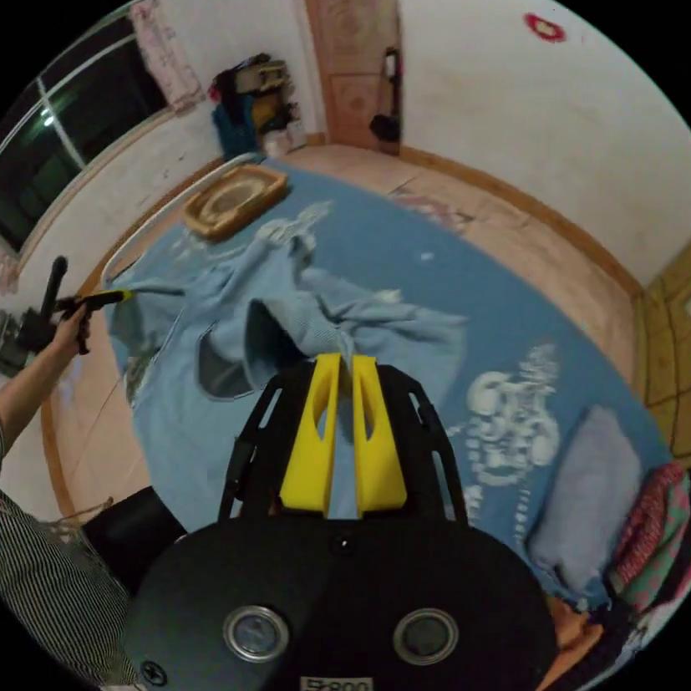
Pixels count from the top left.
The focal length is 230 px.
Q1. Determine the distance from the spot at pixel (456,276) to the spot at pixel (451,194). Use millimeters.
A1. A straight line from the spot at pixel (456,276) to the spot at pixel (451,194) would be 1315 mm long.

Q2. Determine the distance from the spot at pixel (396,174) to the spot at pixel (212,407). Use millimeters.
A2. A straight line from the spot at pixel (396,174) to the spot at pixel (212,407) would be 1854 mm long.

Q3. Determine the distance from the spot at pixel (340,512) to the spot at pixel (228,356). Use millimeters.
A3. A straight line from the spot at pixel (340,512) to the spot at pixel (228,356) would be 356 mm long.

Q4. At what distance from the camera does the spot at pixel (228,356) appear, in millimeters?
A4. Looking through the camera, the spot at pixel (228,356) is about 437 mm away.

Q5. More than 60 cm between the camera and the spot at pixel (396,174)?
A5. yes

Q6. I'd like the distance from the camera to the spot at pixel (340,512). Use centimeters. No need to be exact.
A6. Relative to the camera, the spot at pixel (340,512) sits at a depth of 30 cm.

